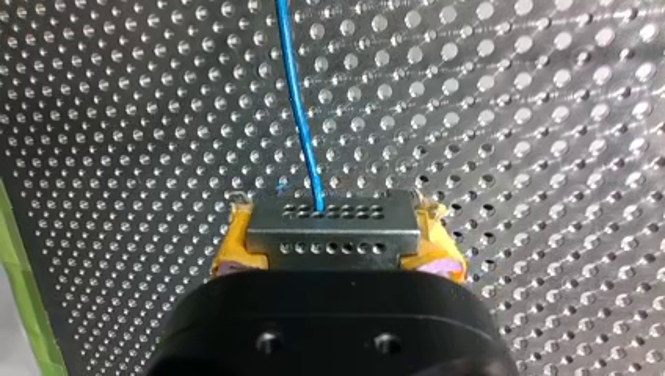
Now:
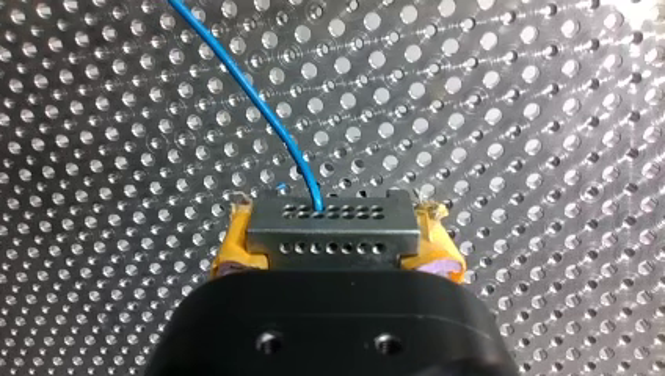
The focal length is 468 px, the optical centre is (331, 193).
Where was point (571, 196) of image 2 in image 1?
out of view
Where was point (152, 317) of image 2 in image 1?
hidden
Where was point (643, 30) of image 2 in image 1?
out of view
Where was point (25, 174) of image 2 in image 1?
[236, 181]
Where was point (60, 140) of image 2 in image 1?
[277, 154]
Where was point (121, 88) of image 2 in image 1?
[351, 113]
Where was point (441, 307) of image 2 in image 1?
on the gripper
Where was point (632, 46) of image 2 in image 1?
out of view
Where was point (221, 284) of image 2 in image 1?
on the gripper
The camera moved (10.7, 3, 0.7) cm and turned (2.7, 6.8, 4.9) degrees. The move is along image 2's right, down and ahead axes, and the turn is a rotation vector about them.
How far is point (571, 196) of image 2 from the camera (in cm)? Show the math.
In image 1: out of view, so can't triangulate
Depth ≈ 27.3 cm
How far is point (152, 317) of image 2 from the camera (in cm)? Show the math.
In image 1: hidden, so can't triangulate
Depth ≈ 36.4 cm
